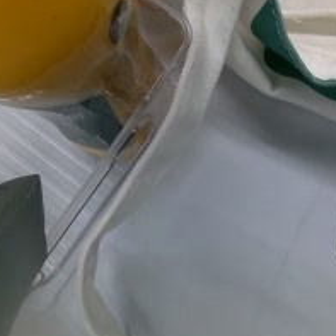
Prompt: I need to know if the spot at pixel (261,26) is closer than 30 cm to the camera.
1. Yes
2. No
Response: 1

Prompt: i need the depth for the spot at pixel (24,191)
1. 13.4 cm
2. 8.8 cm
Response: 2

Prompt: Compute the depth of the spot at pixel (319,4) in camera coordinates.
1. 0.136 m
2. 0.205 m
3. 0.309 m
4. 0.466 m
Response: 2

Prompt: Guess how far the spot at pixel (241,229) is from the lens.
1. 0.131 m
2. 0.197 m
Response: 2

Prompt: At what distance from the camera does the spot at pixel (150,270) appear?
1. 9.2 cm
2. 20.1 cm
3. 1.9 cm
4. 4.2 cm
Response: 2

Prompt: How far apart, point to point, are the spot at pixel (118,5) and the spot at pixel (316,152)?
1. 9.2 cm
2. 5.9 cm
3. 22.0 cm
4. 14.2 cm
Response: 4

